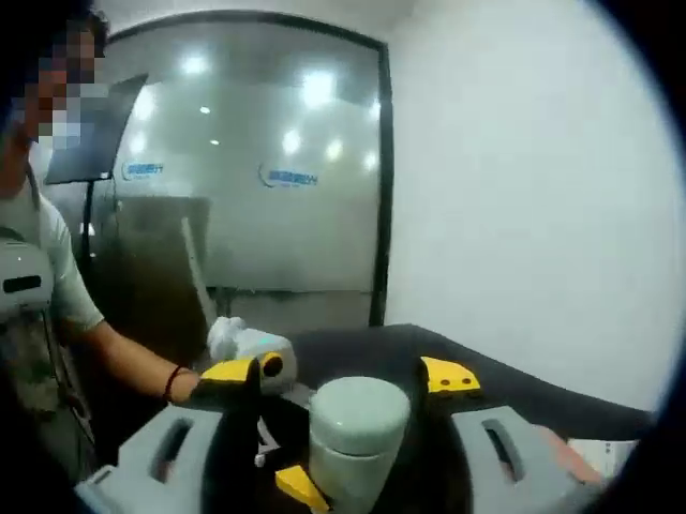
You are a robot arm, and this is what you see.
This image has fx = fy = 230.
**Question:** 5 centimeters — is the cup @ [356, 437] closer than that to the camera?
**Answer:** Nope.

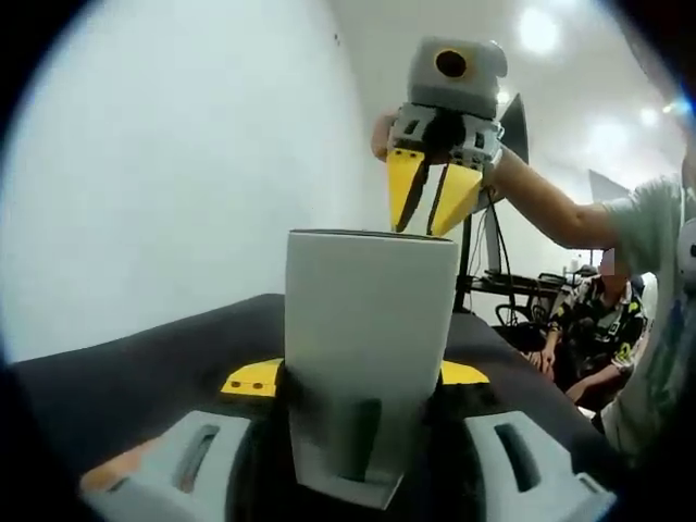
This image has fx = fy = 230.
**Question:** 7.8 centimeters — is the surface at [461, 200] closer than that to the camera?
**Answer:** Nope.

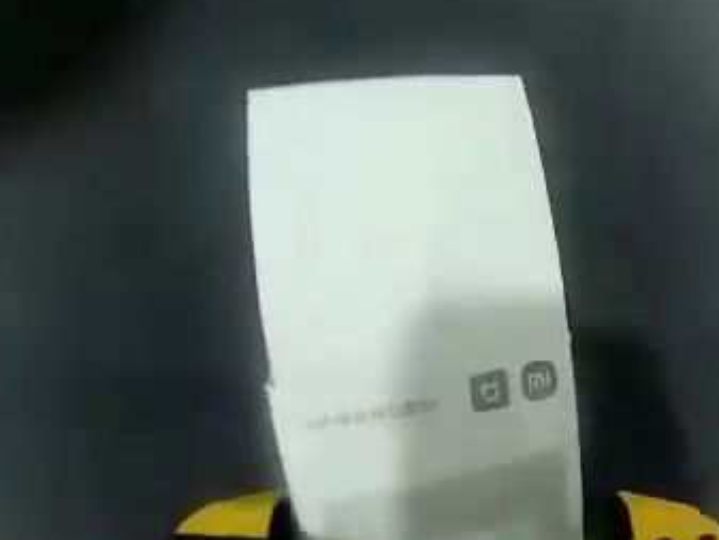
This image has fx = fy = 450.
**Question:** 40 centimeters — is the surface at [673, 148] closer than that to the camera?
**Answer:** Yep.

